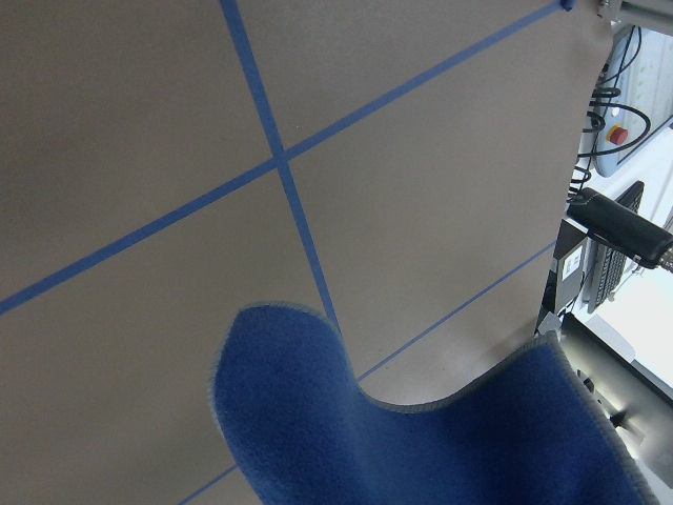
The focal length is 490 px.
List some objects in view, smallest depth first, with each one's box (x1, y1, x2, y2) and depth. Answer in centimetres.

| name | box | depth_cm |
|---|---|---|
| red emergency stop button | [607, 125, 629, 146] | 81.4 |
| black cylindrical object | [568, 188, 673, 268] | 93.0 |
| black keyboard | [588, 181, 645, 312] | 125.8 |

